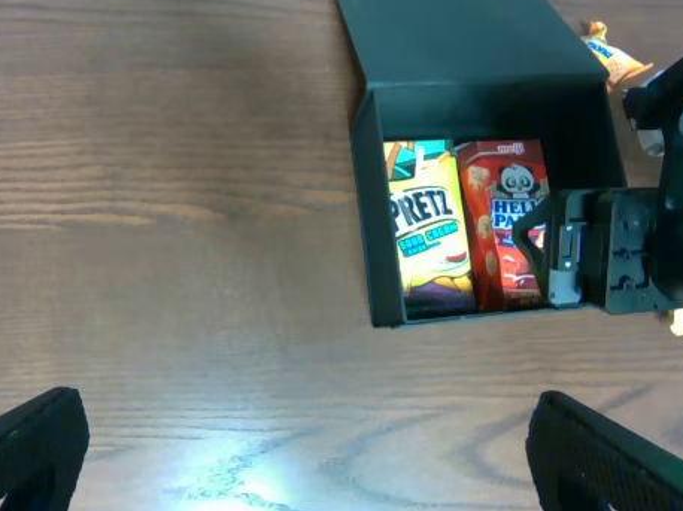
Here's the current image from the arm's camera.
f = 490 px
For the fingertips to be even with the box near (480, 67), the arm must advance 13 in.
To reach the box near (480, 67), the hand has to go right.
